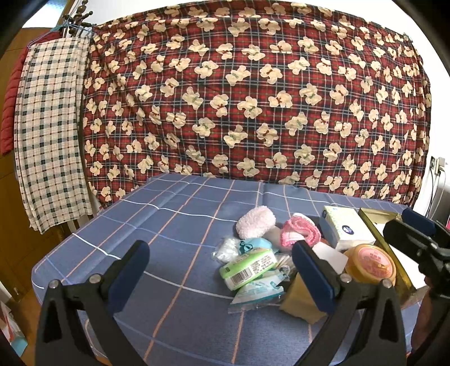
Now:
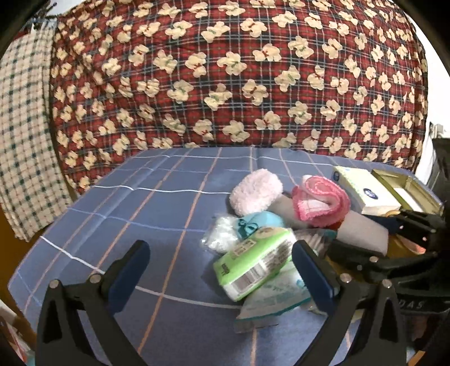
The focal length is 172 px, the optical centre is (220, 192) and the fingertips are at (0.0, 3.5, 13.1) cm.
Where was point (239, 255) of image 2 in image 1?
[237, 263]
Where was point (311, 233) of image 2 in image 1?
[289, 254]
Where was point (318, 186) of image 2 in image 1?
[298, 223]
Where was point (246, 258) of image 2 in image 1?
[241, 264]
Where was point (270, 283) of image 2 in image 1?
[254, 281]
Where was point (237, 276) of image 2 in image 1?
[234, 273]
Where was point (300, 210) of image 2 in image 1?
[282, 239]
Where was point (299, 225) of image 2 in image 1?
[283, 249]
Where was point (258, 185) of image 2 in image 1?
[257, 218]
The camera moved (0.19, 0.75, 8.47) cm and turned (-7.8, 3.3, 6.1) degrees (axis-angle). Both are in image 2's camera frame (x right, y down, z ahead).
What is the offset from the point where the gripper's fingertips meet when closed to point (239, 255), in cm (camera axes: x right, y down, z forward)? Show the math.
In image 1: (237, 263)
Lens distortion: too large to triangulate
Estimated depth ≈ 13.1 cm
Right of the camera ≈ 1.5 cm
Down from the camera ≈ 5.1 cm
From the fingertips = (right, down, depth) − fingertips = (1.5, 5.1, 13.1) − (0.0, 3.5, 13.1) = (1.5, 1.6, 0.0) cm
Would the fingertips close on that exact spot? maybe
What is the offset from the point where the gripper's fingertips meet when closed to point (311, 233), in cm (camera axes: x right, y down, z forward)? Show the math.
In image 1: (289, 254)
Lens distortion: large, but it has little effect on this depth
With the camera's turn undone = (289, 254) rotated by (7.8, -3.3, -6.1) degrees = (280, 221)
Shift in x = 280 − 311 = -31 px
Pixels from centre = 280 − 220 = 60 px
Depth = (focal length × move right − pixels from centre × move ahead) / shift = (172 × 0.19 − 60 × 8.47) / (-31) = (32.68 − 508.2) / (-31) = -475.52 / (-31) = 15.3 cm
Right of the camera ≈ 9.2 cm
Down from the camera ≈ 4.1 cm
From the fingertips = (right, down, depth) − fingertips = (9.2, 4.1, 15.3) − (0.0, 3.5, 13.1) = (9.2, 0.6, 2.2) cm
Would the fingertips close on that exact spot? no
